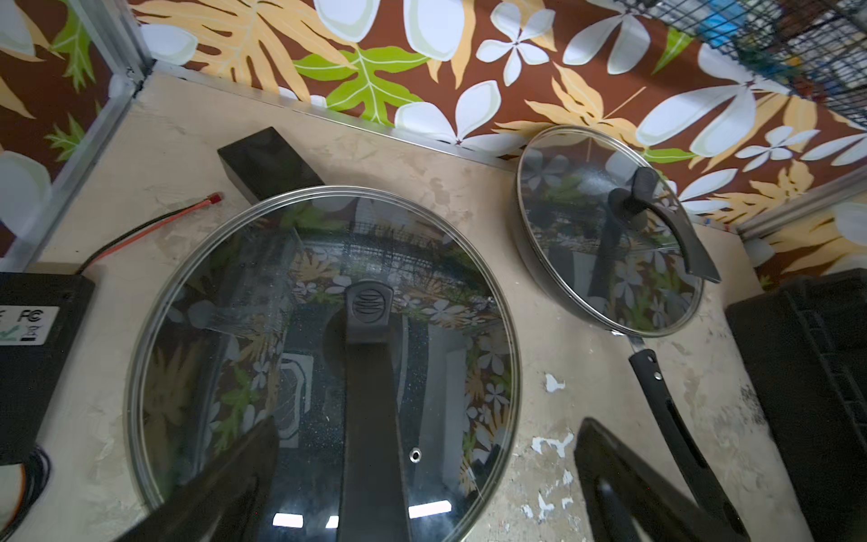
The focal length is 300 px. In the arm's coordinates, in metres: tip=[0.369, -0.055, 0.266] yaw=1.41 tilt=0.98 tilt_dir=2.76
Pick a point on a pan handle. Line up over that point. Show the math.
Pan handle: pixel (706, 488)
Where the gripper would land: (384, 435)
Gap right in the image ≈ 0.308 m
Gap up in the image ≈ -0.043 m
Image right, in the arm's axes = (cos(yaw), sin(yaw)) = (cos(1.41), sin(1.41)) = (0.160, 0.987)
Image up, in the arm's axes = (-sin(yaw), cos(yaw)) = (-0.987, 0.160)
Move = gap right × image right + gap up × image up = 0.308 × (0.160, 0.987) + (-0.043) × (-0.987, 0.160) = (0.092, 0.297) m
Target = tip + move = (0.369, -0.055) + (0.092, 0.297) = (0.461, 0.242) m
Distance to move = √(0.092² + 0.297²) = 0.311 m
Lined up to begin with (within 0.02 m)? 0.311 ≥ 0.02, so no
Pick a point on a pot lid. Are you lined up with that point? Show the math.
Pot lid: pixel (227, 385)
Where the gripper would land: (384, 435)
Gap right in the image ≈ -0.104 m
Gap up in the image ≈ 0.031 m
Image right, in the arm's axes = (cos(yaw), sin(yaw)) = (cos(1.41), sin(1.41)) = (0.160, 0.987)
Image up, in the arm's axes = (-sin(yaw), cos(yaw)) = (-0.987, 0.160)
Move = gap right × image right + gap up × image up = -0.104 × (0.160, 0.987) + 0.031 × (-0.987, 0.160) = (-0.047, -0.098) m
Target = tip + move = (0.369, -0.055) + (-0.047, -0.098) = (0.322, -0.153) m
Distance to move = √((-0.047)² + (-0.098)²) = 0.109 m
Lined up (within 0.02 m)? 0.109 ≥ 0.02, so no
